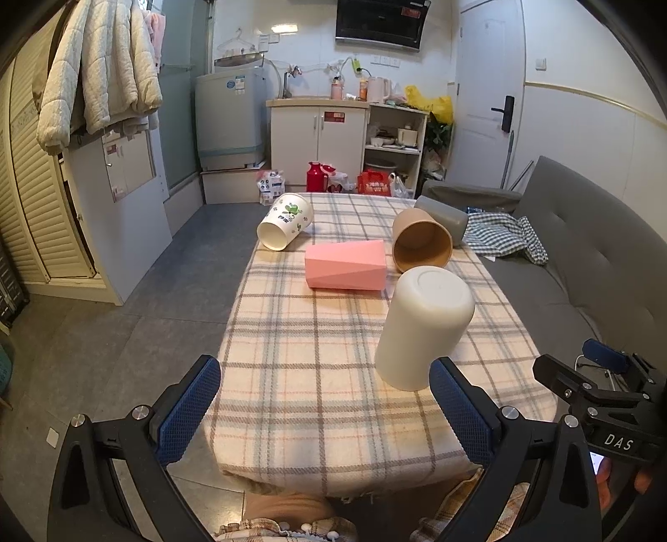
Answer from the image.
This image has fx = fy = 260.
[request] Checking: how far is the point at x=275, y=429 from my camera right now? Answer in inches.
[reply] 7.2 inches, roughly.
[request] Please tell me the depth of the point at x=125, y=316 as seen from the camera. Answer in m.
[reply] Estimated at 0.866 metres.
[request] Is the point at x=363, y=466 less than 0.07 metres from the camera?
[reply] No
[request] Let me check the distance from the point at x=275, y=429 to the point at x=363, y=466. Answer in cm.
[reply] Somewhere around 8.0 centimetres.
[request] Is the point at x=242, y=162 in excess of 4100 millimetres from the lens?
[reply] No
